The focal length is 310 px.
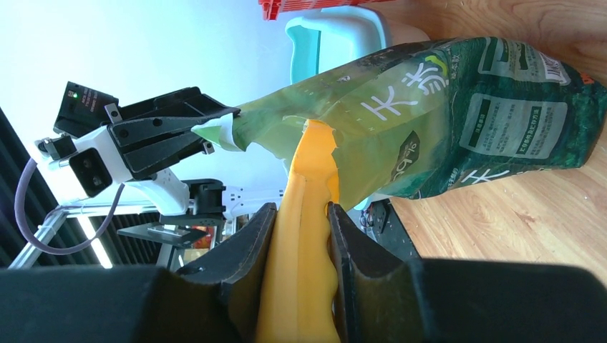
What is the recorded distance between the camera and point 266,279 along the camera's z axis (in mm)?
93

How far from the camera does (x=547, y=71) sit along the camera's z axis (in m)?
0.220

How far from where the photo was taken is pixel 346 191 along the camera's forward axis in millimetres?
173

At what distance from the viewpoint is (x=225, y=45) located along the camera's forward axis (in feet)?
2.577

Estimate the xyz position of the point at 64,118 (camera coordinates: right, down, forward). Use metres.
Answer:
(-0.258, -0.056, 0.333)

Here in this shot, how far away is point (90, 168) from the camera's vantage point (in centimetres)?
29.3

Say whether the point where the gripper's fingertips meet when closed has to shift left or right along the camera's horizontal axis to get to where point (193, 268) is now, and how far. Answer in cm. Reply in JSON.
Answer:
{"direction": "left", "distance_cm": 1.8}

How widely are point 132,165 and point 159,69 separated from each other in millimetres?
587

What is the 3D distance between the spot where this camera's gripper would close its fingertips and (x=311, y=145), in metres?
0.035

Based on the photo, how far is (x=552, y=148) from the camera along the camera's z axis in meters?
0.229

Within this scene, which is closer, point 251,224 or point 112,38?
point 251,224

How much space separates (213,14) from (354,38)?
1.522ft

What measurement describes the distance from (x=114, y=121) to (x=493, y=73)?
0.341 metres

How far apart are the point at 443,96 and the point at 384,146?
58 millimetres

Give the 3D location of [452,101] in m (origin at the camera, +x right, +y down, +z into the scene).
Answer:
(0.104, -0.047, 0.209)

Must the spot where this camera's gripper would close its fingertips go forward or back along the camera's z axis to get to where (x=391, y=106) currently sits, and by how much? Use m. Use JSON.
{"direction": "forward", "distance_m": 0.048}

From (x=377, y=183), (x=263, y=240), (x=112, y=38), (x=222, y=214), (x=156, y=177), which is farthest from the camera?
(x=112, y=38)

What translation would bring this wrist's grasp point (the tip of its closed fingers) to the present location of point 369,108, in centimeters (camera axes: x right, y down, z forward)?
(5.0, -5.7, 4.6)

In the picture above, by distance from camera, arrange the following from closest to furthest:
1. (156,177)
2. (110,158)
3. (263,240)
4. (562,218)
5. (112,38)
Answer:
(263,240) < (562,218) < (110,158) < (156,177) < (112,38)

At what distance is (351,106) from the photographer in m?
0.197

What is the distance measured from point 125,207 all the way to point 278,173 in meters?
0.534

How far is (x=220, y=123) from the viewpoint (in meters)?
0.252

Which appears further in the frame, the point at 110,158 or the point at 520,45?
the point at 110,158

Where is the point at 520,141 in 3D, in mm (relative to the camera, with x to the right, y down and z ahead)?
(163, -21, 225)

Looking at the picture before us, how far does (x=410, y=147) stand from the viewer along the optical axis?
20.0cm

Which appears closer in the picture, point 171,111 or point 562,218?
point 562,218

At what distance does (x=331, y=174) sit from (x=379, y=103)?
0.260 ft
